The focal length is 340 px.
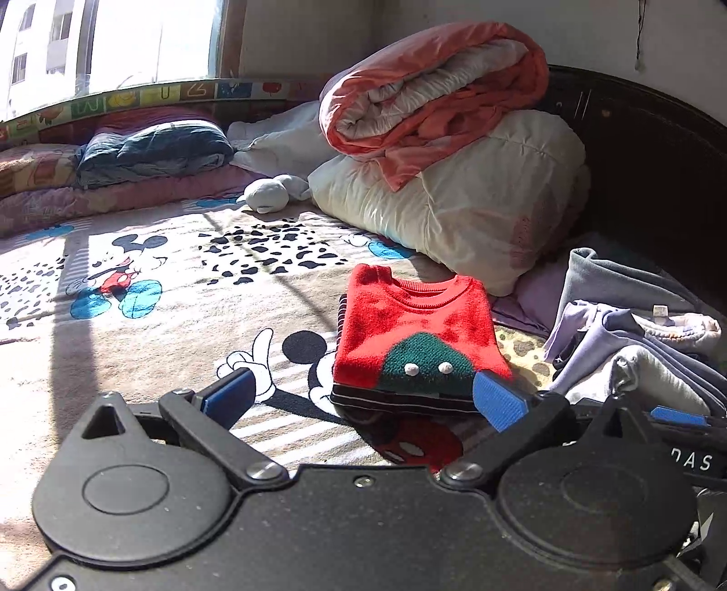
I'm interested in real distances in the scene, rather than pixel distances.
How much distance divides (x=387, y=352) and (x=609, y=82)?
0.951 metres

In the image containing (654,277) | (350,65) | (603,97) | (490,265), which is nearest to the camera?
(654,277)

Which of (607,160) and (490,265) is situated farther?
(607,160)

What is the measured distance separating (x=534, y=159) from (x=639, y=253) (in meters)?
0.368

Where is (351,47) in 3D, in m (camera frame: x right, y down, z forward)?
(-0.074, -1.240, 1.383)

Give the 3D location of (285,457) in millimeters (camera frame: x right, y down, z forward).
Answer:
(-78, 159, 297)

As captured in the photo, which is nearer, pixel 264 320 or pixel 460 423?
pixel 460 423

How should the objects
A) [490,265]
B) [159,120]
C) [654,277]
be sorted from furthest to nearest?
1. [159,120]
2. [490,265]
3. [654,277]

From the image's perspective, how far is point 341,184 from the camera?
824mm

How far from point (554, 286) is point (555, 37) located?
882mm

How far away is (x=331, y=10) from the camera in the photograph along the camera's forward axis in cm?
123.1

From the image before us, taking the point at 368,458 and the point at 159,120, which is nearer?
the point at 368,458

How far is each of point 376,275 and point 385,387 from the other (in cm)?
17.7

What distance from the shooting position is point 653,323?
1.006 feet

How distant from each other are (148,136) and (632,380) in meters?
1.310

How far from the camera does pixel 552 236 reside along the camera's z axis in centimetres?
60.4

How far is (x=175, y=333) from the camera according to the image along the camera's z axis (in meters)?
0.422

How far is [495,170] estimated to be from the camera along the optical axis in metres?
0.585

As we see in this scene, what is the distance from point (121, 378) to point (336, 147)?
1.990ft

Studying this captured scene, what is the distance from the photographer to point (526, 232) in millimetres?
573

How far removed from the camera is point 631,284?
1.106 feet

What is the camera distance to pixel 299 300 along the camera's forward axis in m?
0.528

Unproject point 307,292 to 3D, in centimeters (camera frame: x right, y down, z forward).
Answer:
(-9.5, -0.1, 54.8)
